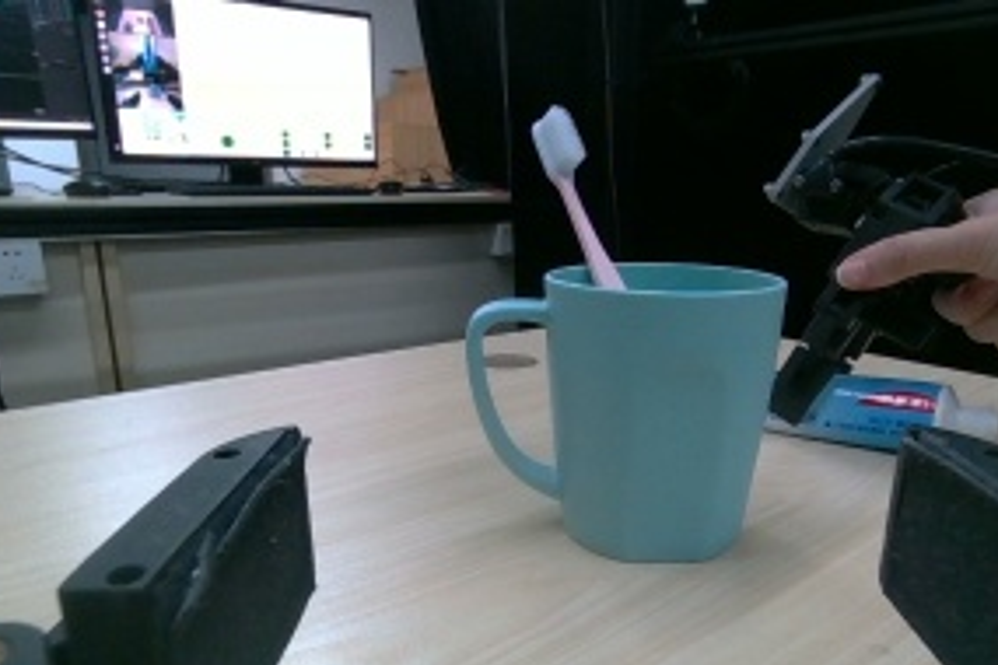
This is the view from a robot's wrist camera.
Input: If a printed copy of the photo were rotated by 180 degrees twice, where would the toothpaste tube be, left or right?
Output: right
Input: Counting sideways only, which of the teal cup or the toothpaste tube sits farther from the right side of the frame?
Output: the teal cup
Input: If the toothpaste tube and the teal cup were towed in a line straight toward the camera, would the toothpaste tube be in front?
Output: no
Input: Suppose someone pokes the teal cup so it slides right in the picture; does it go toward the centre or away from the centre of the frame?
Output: away from the centre
